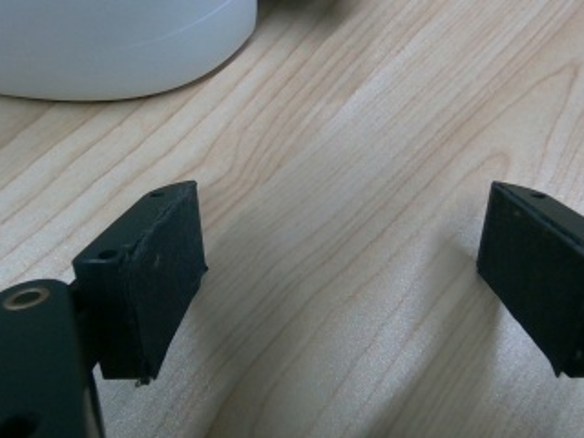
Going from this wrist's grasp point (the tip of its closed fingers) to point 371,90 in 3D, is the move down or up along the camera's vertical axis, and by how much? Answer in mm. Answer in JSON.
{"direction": "up", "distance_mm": 44}

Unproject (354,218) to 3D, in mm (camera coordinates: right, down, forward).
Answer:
(18, 0, 110)

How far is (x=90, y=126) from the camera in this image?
12.8 cm

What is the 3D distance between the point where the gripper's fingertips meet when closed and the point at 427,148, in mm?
35

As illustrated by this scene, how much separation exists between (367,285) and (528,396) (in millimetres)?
45

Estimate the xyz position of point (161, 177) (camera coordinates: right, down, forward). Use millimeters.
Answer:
(-38, -12, 118)

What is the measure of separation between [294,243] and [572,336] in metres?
0.065

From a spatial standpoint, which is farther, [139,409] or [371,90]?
[371,90]

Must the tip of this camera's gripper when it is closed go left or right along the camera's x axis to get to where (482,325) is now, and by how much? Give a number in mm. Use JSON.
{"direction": "right", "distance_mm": 31}

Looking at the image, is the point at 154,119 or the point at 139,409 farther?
the point at 154,119

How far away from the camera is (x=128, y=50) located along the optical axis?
4.48 inches

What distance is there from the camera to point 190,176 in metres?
0.118

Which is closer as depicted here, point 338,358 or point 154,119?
point 338,358

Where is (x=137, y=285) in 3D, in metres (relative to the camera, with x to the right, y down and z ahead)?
(-0.026, 0.011, 0.069)

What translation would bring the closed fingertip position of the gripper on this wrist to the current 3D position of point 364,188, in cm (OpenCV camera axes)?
(0.4, -1.1, 0.3)

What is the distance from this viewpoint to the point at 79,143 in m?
0.125

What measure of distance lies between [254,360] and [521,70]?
12.6 centimetres

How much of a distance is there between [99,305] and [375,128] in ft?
0.296

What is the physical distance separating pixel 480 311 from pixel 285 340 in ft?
0.163

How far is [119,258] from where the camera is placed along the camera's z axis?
65 mm

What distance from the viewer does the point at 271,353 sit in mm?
96

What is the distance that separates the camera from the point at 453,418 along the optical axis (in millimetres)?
87

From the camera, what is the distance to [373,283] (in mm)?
102

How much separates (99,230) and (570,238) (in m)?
0.111

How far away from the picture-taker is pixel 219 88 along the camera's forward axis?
13.1cm
